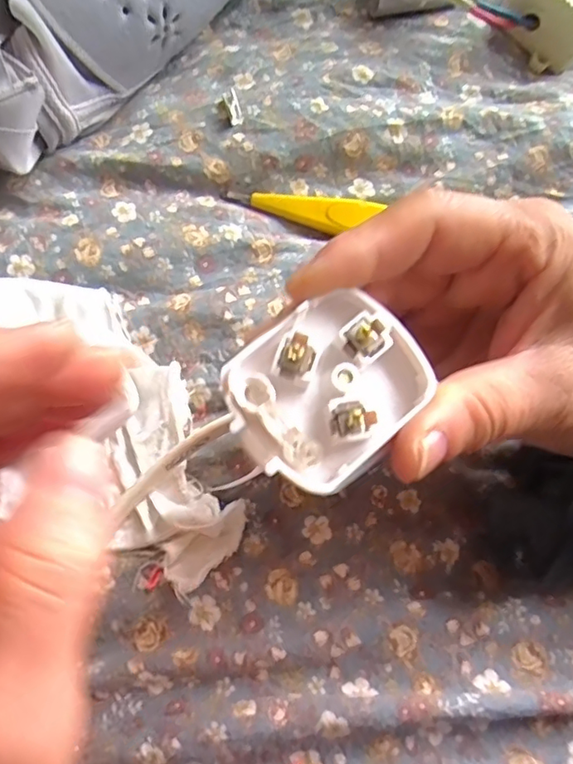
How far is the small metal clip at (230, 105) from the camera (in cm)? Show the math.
Edges: (224, 92), (235, 127)
Physical size ~ 1.8 cm
Size in the image = sqrt((235 - 224)**2 + (127 - 92)**2) = 37 px
Focal length ~ 560 px
Distance = focal length * physical size / size in the image = 560 * 1.8 / 37 = 27.2 cm
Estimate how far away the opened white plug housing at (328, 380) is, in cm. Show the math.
Edges: (248, 454), (406, 329)
Physical size ~ 5.3 cm
Size in the image = sqrt((406 - 248)**2 + (454 - 329)**2) = 201 px
Distance = focal length * physical size / size in the image = 560 * 5.3 / 201 = 14.8 cm
